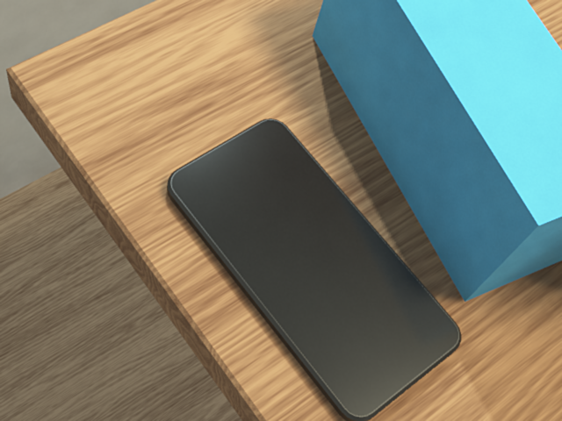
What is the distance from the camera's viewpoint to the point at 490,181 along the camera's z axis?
1.224 feet

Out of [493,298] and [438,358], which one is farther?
[493,298]

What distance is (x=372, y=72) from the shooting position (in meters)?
0.437

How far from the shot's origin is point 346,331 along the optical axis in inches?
15.80

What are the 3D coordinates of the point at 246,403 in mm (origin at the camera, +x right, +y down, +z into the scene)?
(-15, 86, 390)

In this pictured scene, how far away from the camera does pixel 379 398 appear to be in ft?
1.278

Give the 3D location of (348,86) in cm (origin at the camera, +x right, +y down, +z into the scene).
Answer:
(3.6, -6.6, 46.7)

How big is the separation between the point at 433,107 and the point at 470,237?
0.062 meters

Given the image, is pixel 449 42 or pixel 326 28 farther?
pixel 326 28

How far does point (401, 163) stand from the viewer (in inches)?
17.33

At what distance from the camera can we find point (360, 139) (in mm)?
461

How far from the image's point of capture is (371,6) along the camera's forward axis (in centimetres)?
41.6

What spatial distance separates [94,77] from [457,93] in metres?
0.189

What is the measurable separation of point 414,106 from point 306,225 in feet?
0.251

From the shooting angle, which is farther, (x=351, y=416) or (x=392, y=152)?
(x=392, y=152)

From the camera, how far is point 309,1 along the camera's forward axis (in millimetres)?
498

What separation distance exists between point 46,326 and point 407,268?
0.853 meters
